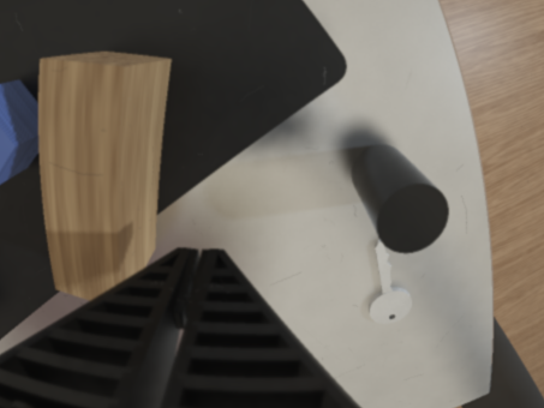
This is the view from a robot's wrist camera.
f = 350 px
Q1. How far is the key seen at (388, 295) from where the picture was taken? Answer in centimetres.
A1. I'd estimate 18.0 cm.

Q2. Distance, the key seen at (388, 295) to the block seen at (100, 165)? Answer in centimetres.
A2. The distance is about 15.3 cm.

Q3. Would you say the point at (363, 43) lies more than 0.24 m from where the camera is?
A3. No.

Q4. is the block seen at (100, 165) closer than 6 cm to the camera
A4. No.

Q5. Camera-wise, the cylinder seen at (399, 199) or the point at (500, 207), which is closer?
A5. That's the cylinder seen at (399, 199).

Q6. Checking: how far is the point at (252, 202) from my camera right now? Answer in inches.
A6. Approximately 6.3 in.

